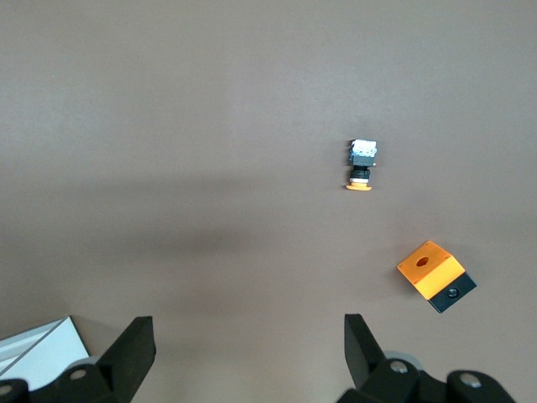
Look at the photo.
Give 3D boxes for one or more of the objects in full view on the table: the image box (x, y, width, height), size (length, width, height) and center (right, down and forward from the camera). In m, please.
1. orange and black block: [397, 240, 80, 73], [0.072, 0.071, 0.077], [0.262, 0.113, 0.512] m

